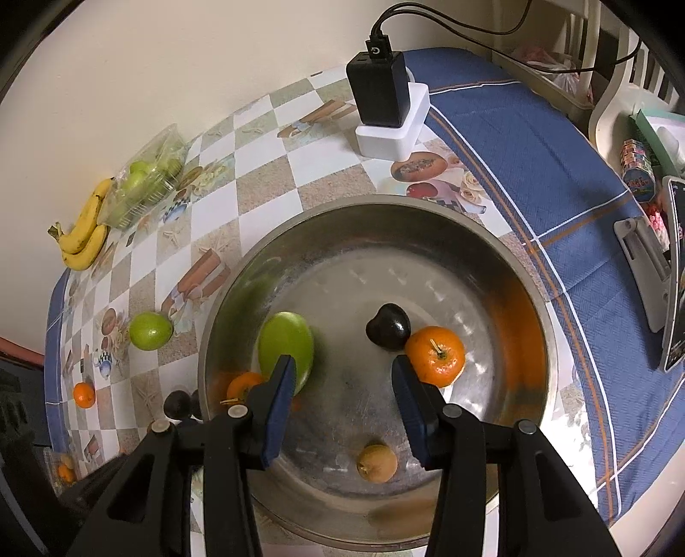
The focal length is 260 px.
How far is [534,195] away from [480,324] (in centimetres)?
13.1

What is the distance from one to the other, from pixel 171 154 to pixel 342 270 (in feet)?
1.059

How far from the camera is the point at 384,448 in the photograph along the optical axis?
0.138 metres

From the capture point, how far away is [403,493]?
134 mm

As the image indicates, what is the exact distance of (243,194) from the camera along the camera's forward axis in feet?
0.827

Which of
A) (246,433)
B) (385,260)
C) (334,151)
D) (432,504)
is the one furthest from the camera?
(334,151)

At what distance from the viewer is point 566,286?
5.65 inches

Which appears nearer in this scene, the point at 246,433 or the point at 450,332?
the point at 246,433

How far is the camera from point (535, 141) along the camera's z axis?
0.185m

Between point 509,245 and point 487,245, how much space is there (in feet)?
0.145

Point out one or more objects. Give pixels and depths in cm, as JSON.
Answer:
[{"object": "metal bowl", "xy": [428, 206], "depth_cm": 15.8}]

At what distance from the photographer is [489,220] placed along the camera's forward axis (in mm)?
176

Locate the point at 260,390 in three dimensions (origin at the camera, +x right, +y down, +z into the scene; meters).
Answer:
(-0.030, 0.036, 0.091)

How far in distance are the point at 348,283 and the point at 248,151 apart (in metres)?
0.227

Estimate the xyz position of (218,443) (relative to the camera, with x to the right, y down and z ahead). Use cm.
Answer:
(-3.5, 4.3, 6.1)

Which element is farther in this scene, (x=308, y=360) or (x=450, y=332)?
(x=308, y=360)

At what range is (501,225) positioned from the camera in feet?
0.562

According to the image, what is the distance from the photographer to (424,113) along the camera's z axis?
0.718 feet
